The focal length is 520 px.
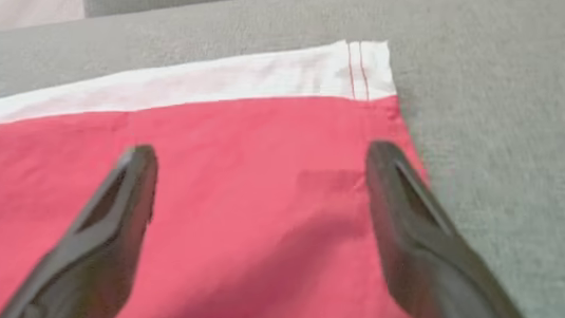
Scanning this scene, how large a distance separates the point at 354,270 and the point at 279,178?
0.132ft

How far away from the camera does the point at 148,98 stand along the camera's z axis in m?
0.213

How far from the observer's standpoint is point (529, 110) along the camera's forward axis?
0.200 meters

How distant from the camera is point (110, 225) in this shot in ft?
0.277

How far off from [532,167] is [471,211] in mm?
29

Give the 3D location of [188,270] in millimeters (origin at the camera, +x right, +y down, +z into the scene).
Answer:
(-26, 30, 143)

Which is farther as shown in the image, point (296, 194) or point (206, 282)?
point (296, 194)

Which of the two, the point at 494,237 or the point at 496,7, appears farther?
the point at 496,7

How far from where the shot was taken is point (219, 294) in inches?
5.44

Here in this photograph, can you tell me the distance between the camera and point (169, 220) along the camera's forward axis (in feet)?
0.538

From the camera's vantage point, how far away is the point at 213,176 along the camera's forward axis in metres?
0.178

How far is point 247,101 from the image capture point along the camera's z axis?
206 millimetres

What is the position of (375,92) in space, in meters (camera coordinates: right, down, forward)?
(0.036, -0.026, 0.202)

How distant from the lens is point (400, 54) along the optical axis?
239mm

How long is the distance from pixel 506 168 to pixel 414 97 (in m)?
0.049

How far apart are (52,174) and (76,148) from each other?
0.014m

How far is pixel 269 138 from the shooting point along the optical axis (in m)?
0.189

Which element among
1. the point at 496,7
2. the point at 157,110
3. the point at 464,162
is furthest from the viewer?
the point at 496,7

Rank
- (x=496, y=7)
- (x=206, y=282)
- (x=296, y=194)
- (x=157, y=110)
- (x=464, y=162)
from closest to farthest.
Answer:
1. (x=206, y=282)
2. (x=296, y=194)
3. (x=464, y=162)
4. (x=157, y=110)
5. (x=496, y=7)

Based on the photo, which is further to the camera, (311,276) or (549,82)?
(549,82)

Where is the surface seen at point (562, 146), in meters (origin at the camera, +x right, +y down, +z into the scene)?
(0.097, -0.005, 0.186)

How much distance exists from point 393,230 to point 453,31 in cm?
18.8

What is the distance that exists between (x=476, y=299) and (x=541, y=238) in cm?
10.4
